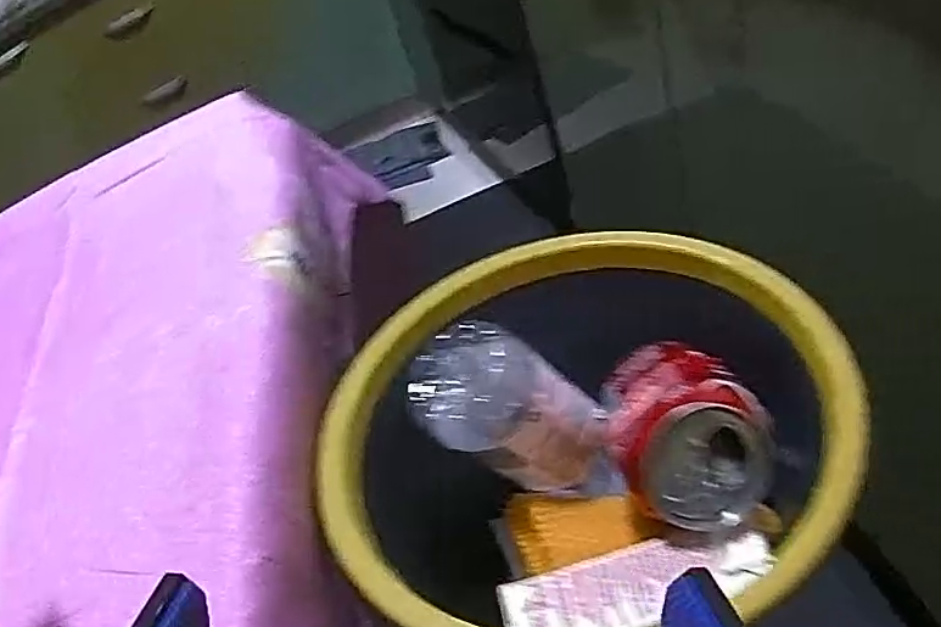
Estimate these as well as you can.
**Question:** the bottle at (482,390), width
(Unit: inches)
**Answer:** 2.2 inches

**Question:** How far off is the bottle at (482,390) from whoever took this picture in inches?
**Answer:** 13.5 inches

